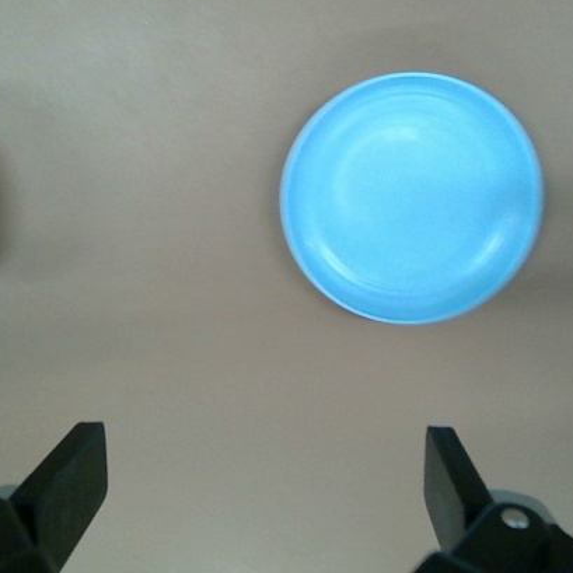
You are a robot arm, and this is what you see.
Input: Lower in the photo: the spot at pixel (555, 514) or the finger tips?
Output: In the photo, the spot at pixel (555, 514) appears lower than the finger tips.
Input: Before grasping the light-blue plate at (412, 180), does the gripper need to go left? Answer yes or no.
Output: no
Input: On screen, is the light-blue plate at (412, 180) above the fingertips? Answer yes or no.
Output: Yes.
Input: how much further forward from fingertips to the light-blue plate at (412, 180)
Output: 11.1 inches more.
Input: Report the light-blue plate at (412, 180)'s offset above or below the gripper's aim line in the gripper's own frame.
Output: Move the gripper 2.9 inches up.
